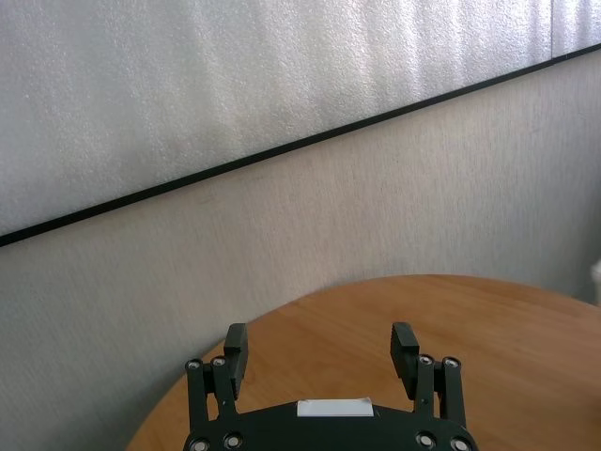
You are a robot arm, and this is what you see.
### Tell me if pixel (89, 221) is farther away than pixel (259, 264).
No.

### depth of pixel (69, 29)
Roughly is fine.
Roughly 38 cm.

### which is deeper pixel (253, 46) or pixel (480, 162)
Pixel (480, 162).

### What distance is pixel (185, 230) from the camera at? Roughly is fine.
Roughly 51 cm.

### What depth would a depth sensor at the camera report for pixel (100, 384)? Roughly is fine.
Roughly 51 cm.

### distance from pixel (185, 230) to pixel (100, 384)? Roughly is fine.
Roughly 25 cm.

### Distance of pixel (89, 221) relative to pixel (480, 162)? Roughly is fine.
Roughly 67 cm.

